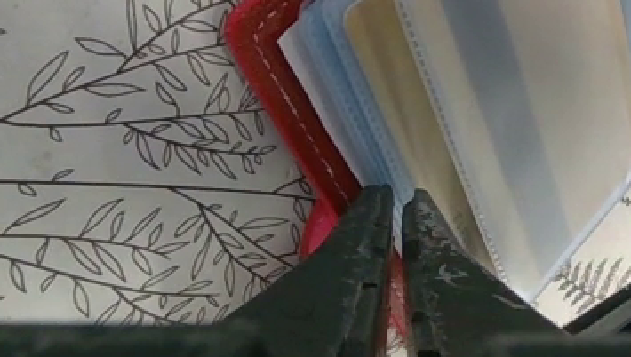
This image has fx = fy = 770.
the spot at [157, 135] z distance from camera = 130 mm
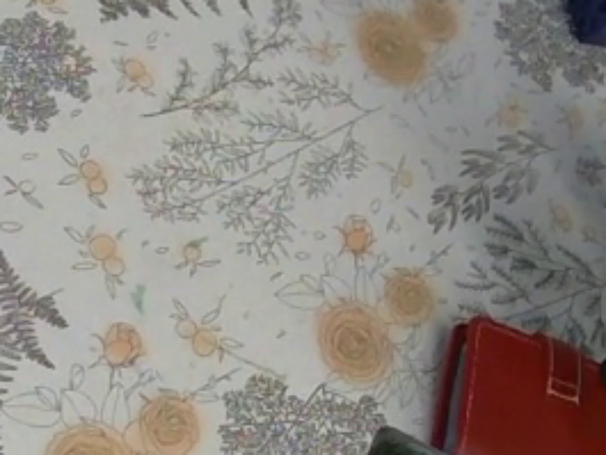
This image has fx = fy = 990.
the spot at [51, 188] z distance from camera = 419 mm
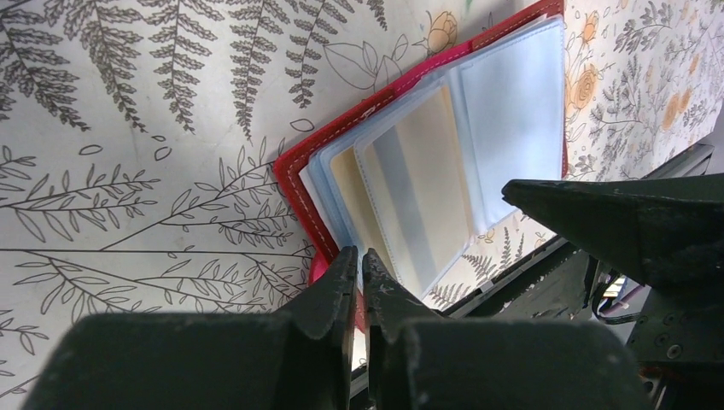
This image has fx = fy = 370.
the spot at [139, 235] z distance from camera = 108 mm
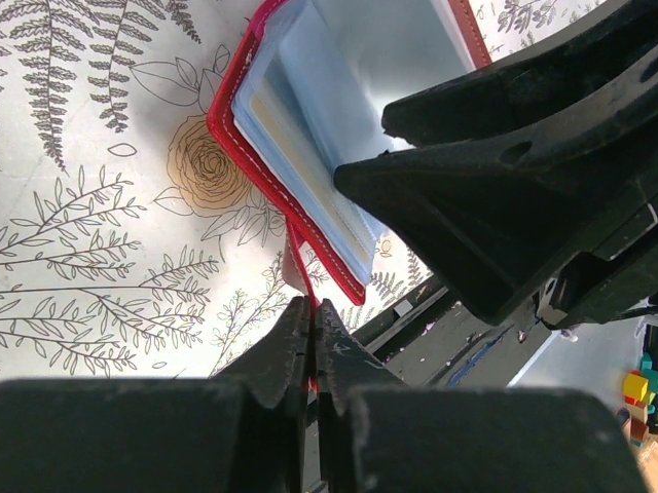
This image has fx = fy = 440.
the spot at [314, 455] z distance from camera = 112 mm
